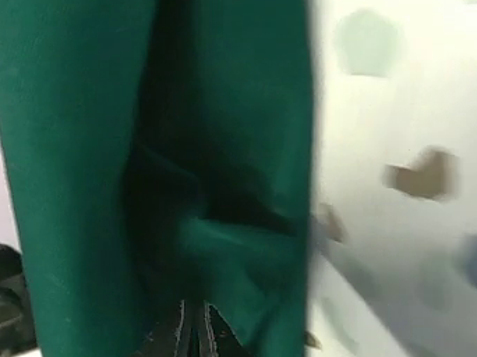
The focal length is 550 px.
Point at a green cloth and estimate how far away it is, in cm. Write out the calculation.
Location: (145, 25)
Edge pixels: (2, 152), (312, 137)
Apparent size = √((312 − 2)² + (152 − 137)²) = 310 px
Physical size ≈ 7.6 cm
Depth = focal length × physical size / apparent size = 550 × 7.6 / 310 = 13.5 cm
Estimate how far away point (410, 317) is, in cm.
12.8
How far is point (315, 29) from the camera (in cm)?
12.8
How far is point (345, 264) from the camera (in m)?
0.149
